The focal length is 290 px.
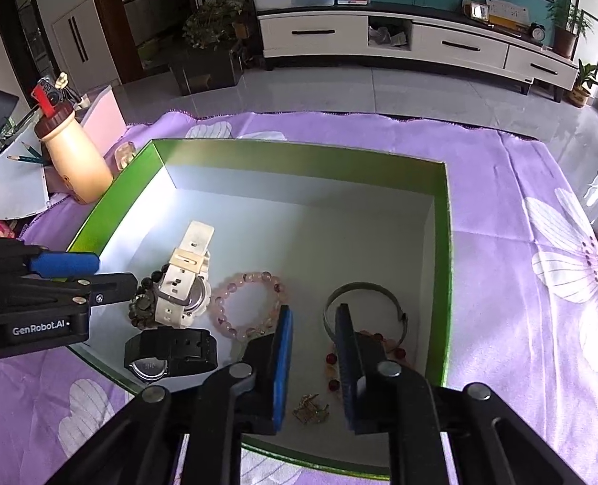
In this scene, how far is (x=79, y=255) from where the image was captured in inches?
6.84

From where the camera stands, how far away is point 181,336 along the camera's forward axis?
0.546 feet

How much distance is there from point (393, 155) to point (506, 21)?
6.621 feet

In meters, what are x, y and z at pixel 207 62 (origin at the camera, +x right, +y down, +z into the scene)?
(-0.527, -1.004, 1.367)

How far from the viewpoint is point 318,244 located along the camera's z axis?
252 mm

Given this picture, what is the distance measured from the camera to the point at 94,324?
0.735 feet

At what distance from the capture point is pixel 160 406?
62mm

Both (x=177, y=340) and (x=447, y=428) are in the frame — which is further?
(x=177, y=340)

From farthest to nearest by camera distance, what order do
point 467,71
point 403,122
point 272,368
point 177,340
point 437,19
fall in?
point 467,71, point 437,19, point 403,122, point 177,340, point 272,368

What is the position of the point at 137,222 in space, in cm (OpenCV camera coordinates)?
(-16.6, -2.0, 26.9)

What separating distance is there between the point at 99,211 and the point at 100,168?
0.561 ft

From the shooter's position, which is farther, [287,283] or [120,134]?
[120,134]

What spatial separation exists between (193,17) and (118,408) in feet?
6.491

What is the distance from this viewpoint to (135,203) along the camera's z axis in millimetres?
262

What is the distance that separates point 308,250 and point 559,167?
0.380m

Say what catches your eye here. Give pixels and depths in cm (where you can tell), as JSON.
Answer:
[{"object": "black watch", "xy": [173, 351], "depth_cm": 15.8}, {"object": "metal bangle", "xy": [364, 296]}, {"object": "green box", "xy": [445, 234], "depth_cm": 16.6}, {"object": "pink bead bracelet", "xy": [244, 306]}, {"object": "cream watch", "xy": [182, 287], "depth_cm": 17.9}, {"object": "purple flowered cloth", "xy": [536, 239], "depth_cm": 22.7}]

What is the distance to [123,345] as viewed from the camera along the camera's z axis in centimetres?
21.3

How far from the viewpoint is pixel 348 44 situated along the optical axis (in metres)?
1.354
